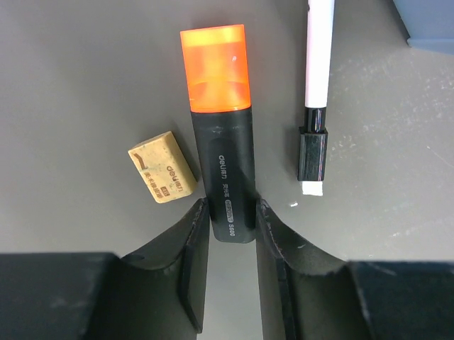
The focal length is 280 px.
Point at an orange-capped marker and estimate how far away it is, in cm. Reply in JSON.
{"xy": [215, 49], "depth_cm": 10.4}
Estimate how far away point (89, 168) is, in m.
0.159
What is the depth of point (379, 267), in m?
0.032
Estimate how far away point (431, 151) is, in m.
0.124
